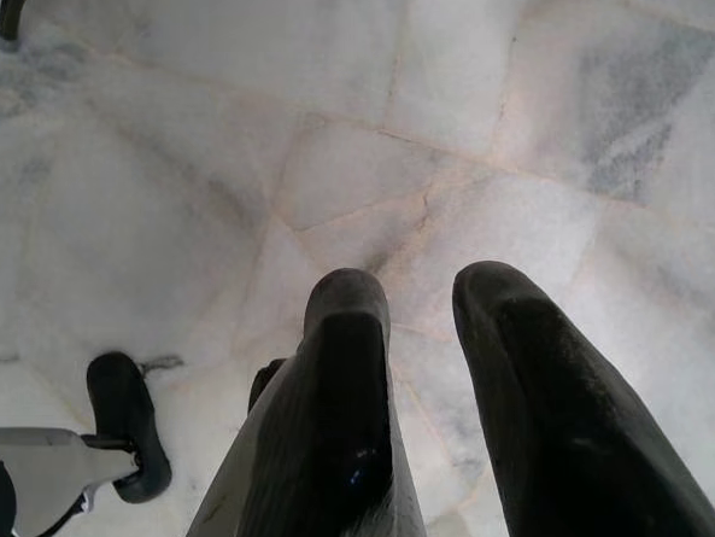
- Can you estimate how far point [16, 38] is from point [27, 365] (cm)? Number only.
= 43.5
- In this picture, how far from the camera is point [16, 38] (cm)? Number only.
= 63.8
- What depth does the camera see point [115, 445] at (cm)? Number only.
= 57.1
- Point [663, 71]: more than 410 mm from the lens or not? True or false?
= true
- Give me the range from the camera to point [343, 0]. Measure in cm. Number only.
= 65.1
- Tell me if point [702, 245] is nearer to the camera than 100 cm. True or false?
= true
